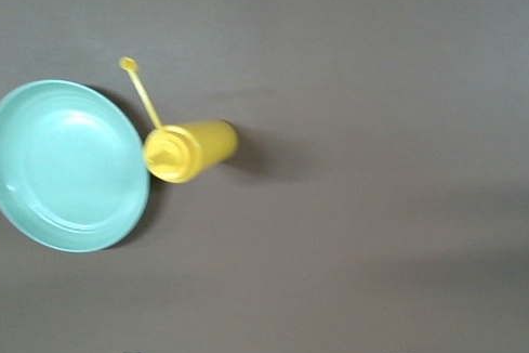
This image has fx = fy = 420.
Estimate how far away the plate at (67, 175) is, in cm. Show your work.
Real size ≈ 19.7 cm
Opposite edges: (65, 81), (65, 250)
Size in the image = 250 - 81 = 169 px
Distance = focal length * real size / size in the image = 420 * 19.7 / 169 = 49.0 cm
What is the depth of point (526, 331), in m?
0.498
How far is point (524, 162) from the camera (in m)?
0.452
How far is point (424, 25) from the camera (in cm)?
42.9
